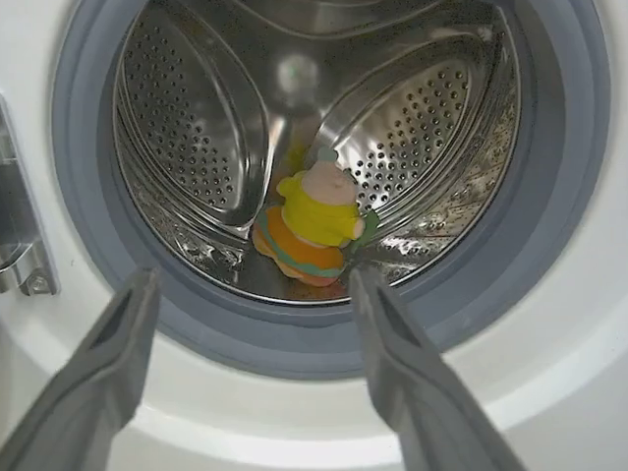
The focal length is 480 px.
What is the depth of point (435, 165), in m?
0.68
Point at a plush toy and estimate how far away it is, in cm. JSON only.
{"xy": [305, 228], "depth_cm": 62.9}
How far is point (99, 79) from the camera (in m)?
0.28
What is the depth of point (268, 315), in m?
0.44
